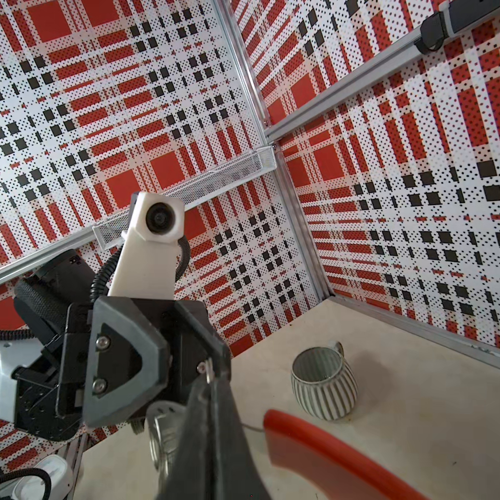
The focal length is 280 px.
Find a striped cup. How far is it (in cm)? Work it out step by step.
Position in the image: (323, 385)
Edges: (295, 395), (352, 372)
Span in pixels = sqrt((352 - 295)^2 + (395 - 372)^2) = 61 px
Real span ≈ 9.8 cm
Distance from the camera = focal length * real span / span in pixels = 280 * 9.8 / 61 = 45.0 cm
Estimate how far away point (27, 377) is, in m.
0.239
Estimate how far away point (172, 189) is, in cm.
69.9
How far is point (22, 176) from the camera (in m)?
0.630
